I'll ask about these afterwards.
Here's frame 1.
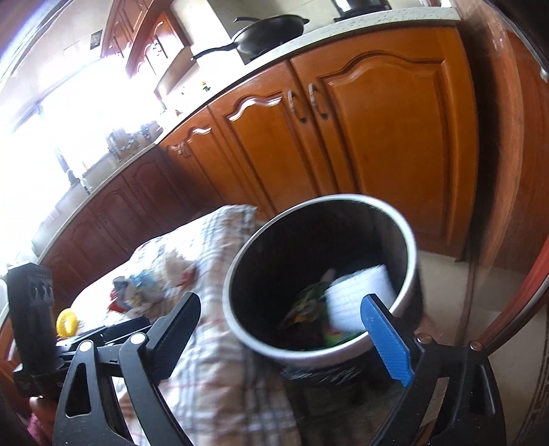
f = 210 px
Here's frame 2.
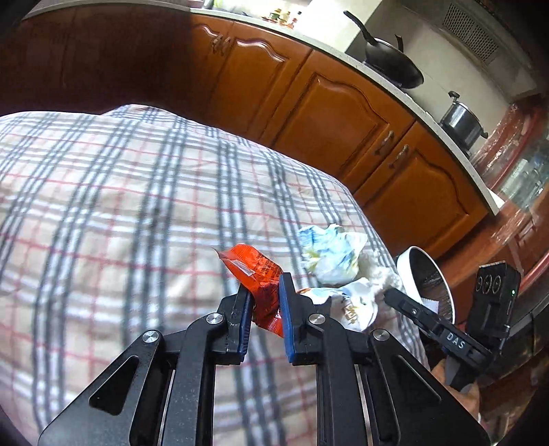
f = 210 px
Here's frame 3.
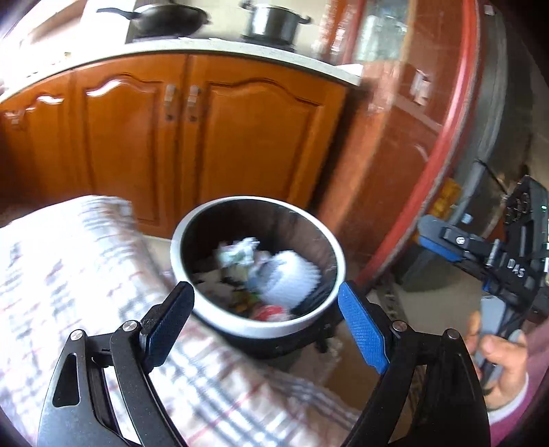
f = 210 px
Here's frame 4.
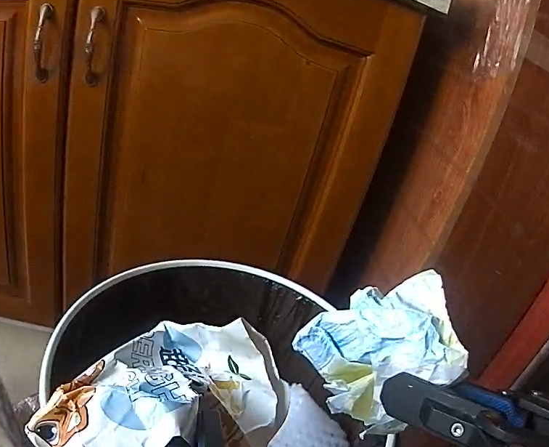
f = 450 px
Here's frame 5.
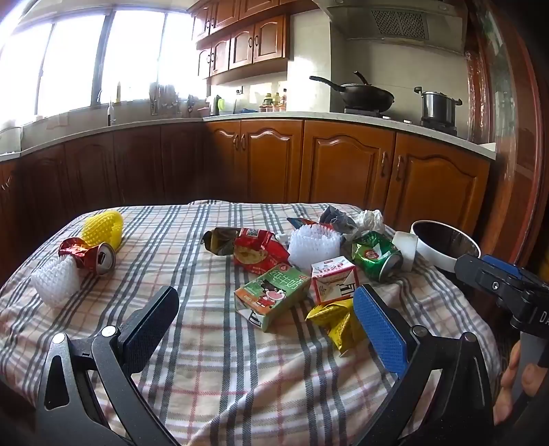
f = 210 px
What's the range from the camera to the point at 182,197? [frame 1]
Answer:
160.8 cm
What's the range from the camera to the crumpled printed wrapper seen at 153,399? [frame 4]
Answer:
10.9 cm
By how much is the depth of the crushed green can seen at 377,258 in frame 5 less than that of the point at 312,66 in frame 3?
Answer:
13.5 cm
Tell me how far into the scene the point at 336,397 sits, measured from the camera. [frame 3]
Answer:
15.6 cm
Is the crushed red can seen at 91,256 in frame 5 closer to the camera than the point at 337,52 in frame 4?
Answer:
yes
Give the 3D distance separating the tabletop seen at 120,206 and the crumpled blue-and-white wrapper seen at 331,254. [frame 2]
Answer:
21.1 cm
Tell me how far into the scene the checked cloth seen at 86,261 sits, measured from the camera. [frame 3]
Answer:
17.8 cm
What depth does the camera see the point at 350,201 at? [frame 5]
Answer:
97.2 cm
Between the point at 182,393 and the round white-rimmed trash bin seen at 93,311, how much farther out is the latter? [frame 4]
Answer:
14.2 cm
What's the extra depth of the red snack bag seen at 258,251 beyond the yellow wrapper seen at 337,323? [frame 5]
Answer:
9.0 cm
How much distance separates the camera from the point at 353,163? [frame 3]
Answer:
58.9 cm
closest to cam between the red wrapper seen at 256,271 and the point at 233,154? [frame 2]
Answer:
the red wrapper seen at 256,271
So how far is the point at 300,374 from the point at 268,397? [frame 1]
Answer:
4.8 cm
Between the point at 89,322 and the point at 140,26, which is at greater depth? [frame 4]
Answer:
the point at 140,26
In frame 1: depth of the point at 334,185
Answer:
69.8 cm
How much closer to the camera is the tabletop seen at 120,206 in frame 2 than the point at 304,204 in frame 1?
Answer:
11.9 cm
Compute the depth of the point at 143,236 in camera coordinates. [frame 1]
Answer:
144.0 cm
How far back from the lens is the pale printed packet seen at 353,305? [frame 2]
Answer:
14.9 cm
